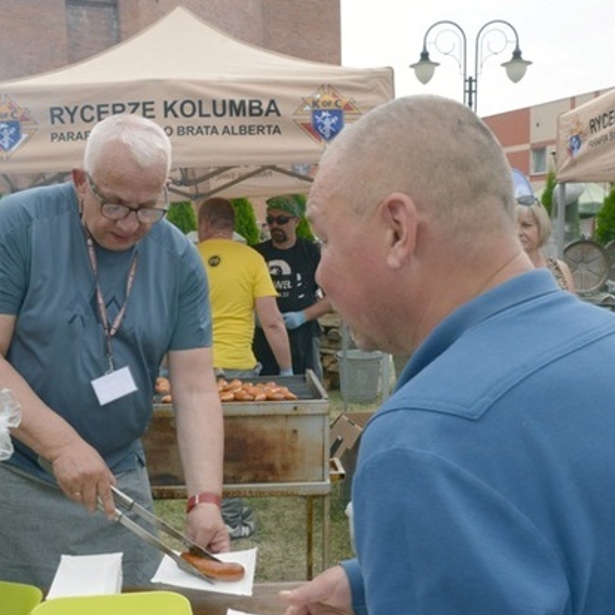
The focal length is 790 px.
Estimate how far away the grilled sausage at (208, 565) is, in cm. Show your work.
Edge pixels: (179, 557), (244, 575)
Actual size ≈ 15.9 cm
Size in pixels = √((244 - 179)² + (575 - 557)²) = 67 px
Distance = focal length · actual size / size in pixels = 790 · 15.9 / 67 = 187.5 cm
